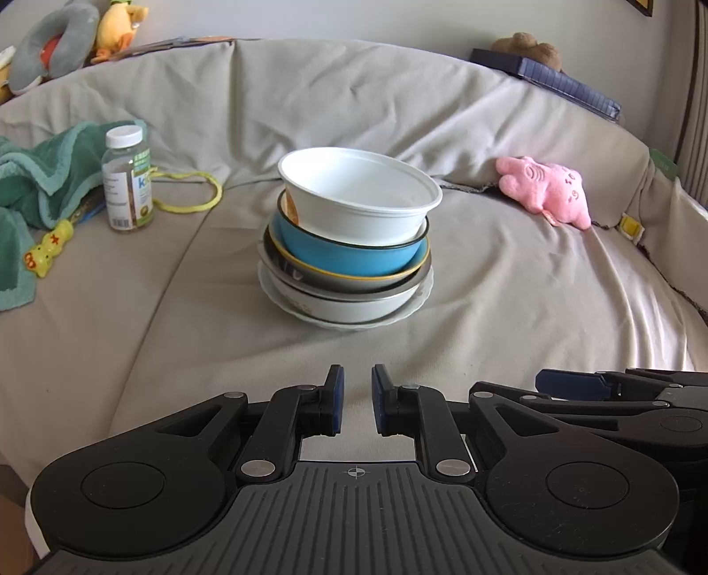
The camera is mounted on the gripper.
Prompt: How far away from the viewer does the surface at (111,322) sit (centimetres)? Just the number.
Response: 31.1

Prompt: Calculate the distance from the surface at (169,182) to the surface at (317,24). (Unit: centimetres) Just the number.
Response: 52.4

Prompt: In this picture, how far from the camera is the surface at (635,353) (centimetres)? Just the number.
Response: 34.4

Prompt: Which one is less deep in the scene, the surface at (522,387) or the surface at (554,50)?
Response: surface at (522,387)

Prompt: Tell me which of the surface at (84,404) and the surface at (169,182) is more distant from the lens.
Response: surface at (169,182)

